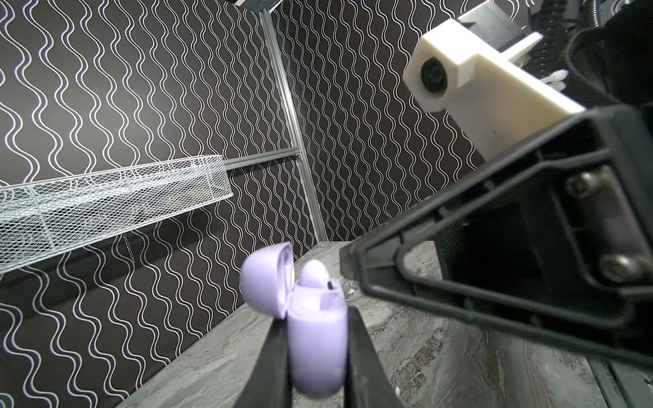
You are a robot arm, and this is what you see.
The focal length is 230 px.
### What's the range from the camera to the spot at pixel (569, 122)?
69 mm

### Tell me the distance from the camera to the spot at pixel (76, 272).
461 mm

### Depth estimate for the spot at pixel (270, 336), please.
75 mm

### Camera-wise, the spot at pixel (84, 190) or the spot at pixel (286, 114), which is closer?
the spot at pixel (84, 190)

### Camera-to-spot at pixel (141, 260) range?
546 mm

